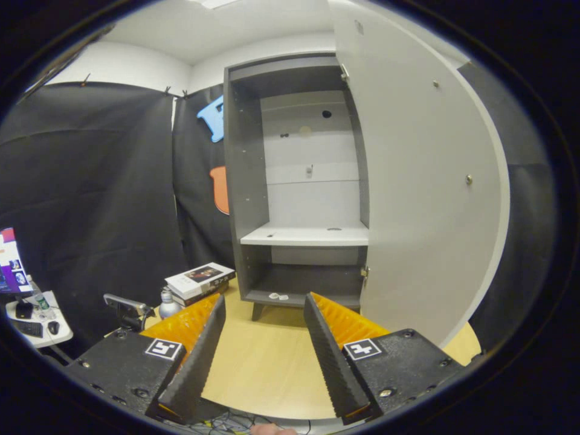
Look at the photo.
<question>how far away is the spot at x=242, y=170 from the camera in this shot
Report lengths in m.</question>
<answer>0.545</answer>
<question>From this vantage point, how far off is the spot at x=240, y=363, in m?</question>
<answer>0.379</answer>
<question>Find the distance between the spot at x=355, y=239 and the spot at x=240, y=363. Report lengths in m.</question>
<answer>0.494</answer>
